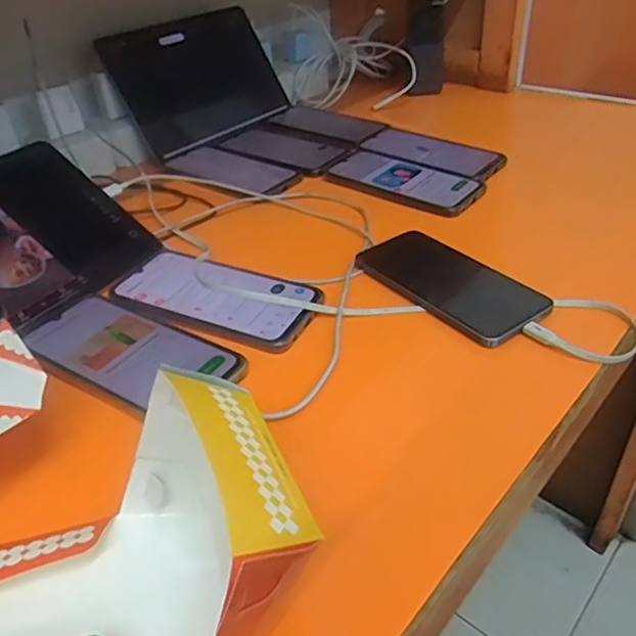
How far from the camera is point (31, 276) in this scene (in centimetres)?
49.6

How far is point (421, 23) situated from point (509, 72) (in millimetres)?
148

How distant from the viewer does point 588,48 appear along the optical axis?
1.211m

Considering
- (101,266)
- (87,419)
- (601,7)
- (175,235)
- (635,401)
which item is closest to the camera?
(87,419)

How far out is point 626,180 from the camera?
91.5 cm

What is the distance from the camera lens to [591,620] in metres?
1.073

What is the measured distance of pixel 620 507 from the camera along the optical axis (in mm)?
1096

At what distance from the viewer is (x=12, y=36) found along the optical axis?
63.9cm

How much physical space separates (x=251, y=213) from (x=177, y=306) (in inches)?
7.19

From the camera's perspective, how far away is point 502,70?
34.54 inches

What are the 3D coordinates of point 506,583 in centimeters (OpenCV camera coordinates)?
(35.3, 49.7, 112.0)

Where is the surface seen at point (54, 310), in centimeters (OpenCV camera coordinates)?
(-21.2, -0.6, 48.2)

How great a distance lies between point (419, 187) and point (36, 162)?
374 millimetres

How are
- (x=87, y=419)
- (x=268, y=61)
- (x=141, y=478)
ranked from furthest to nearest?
(x=268, y=61) > (x=87, y=419) > (x=141, y=478)

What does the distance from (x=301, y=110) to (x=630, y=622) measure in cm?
104.1

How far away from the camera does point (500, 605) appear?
1087 mm

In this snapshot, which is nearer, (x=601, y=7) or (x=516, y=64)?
(x=516, y=64)

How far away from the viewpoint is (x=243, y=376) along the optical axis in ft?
1.400

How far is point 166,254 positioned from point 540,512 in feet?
3.295

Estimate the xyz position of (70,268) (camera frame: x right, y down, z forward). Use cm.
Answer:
(-21.3, -4.3, 51.5)

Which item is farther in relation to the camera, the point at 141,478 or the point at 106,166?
the point at 106,166

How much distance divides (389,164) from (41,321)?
1.346 feet

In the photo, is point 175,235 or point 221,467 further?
point 175,235
